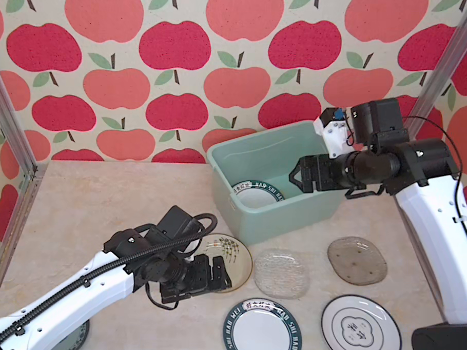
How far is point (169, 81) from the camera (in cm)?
105.0
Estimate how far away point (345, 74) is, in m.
1.029
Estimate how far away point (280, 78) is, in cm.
104.6
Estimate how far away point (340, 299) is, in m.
0.920
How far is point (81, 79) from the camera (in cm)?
103.4
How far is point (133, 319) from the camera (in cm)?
91.4
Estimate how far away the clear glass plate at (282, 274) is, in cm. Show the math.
True span ≈ 15.1 cm
Opposite edges: (253, 274), (312, 274)
Span in the image = 312 - 253 = 59 px
Focal length ≈ 380 px
Distance = focal length · true span / span in the image = 380 · 15.1 / 59 = 97.3 cm
